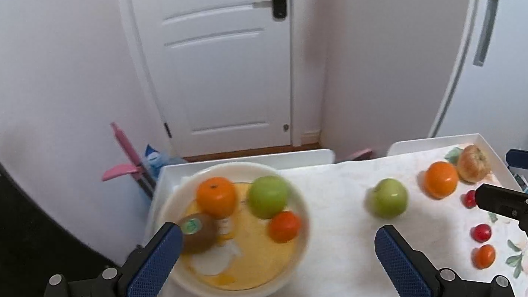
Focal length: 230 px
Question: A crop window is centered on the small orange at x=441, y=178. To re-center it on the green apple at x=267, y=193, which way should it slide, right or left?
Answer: Left.

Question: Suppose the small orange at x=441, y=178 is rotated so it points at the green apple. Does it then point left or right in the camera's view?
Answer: Left.

